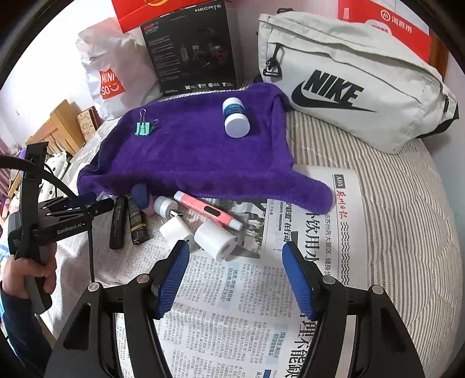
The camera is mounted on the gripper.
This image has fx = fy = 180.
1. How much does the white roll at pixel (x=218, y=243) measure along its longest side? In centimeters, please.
3.8
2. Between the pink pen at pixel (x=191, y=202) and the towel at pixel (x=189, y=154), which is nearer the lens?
pink pen
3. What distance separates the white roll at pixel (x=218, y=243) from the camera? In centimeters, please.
15.2
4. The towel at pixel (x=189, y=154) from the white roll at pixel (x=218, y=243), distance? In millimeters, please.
155
